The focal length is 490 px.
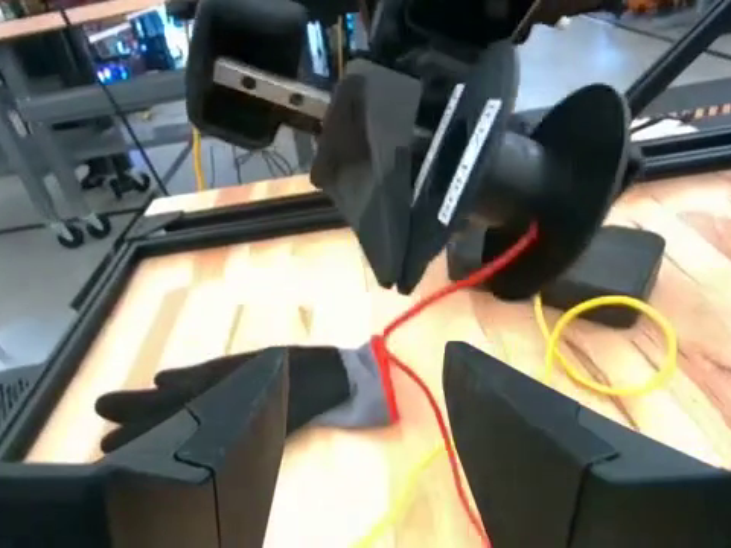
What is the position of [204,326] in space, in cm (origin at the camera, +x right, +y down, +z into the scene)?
(-15.5, 5.1, 46.4)

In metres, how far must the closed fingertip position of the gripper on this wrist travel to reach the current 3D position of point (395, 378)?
0.28

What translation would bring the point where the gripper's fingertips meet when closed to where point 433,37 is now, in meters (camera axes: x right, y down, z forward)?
(0.025, -0.115, 0.091)

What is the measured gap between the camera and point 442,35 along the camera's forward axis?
0.20 m

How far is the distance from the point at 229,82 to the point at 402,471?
9.67 inches

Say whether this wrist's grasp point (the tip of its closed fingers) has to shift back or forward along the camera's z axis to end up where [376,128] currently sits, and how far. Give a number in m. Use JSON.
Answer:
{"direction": "forward", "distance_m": 0.067}

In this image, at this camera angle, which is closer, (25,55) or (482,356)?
(482,356)

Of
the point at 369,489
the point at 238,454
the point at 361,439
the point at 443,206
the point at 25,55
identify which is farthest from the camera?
the point at 25,55

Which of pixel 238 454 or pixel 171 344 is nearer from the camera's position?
pixel 238 454

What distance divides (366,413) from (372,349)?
0.05m

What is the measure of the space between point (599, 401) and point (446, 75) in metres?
0.25

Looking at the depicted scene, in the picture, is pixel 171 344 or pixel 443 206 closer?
pixel 443 206

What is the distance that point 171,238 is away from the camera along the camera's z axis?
0.59 meters

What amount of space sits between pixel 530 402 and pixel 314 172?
0.15 meters

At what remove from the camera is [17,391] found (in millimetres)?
681

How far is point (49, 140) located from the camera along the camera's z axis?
85.68 inches

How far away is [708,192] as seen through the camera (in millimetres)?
542

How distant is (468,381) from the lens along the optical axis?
0.09 m

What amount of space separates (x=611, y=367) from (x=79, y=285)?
2200 millimetres

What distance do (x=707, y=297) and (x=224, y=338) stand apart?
403 mm

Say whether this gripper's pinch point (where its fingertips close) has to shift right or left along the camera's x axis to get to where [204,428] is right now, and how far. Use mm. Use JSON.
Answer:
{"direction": "left", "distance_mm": 23}

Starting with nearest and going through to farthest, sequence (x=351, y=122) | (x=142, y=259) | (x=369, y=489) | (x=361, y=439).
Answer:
1. (x=351, y=122)
2. (x=369, y=489)
3. (x=361, y=439)
4. (x=142, y=259)

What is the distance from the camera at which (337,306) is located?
0.46m

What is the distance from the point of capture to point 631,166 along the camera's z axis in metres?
0.21

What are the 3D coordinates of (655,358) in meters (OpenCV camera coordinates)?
(0.205, 0.060, 0.364)

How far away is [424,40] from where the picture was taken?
201mm

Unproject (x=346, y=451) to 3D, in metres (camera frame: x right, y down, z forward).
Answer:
(-0.013, 0.119, 0.328)
